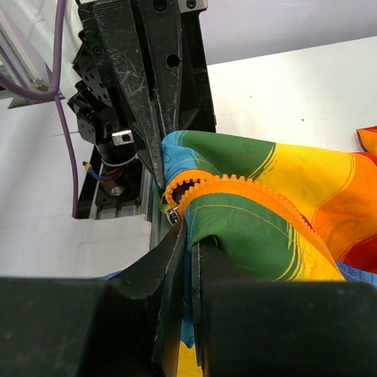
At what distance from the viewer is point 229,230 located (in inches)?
4.37

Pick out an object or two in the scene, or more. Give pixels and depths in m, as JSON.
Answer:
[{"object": "orange zipper teeth", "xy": [245, 189], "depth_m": 0.124}]

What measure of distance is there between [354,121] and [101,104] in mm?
388

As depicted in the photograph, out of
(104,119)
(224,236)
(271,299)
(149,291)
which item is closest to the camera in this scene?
(271,299)

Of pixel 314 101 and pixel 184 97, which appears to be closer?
pixel 184 97

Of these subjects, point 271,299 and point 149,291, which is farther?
point 149,291

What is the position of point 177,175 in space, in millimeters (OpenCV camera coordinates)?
(-5, -6, 154)

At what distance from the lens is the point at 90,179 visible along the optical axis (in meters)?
0.516

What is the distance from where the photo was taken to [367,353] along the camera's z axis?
2.9 centimetres

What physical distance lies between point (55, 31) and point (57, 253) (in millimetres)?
275

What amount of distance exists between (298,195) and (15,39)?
70.1cm

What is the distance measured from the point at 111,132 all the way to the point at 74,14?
0.150 metres

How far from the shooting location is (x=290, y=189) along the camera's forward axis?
192 millimetres

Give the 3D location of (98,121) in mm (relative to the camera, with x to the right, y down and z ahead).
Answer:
(-118, -87, 413)

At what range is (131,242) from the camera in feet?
1.353

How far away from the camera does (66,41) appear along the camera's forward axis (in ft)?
1.079

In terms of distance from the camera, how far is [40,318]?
3.2 cm

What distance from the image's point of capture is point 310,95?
55.3 centimetres
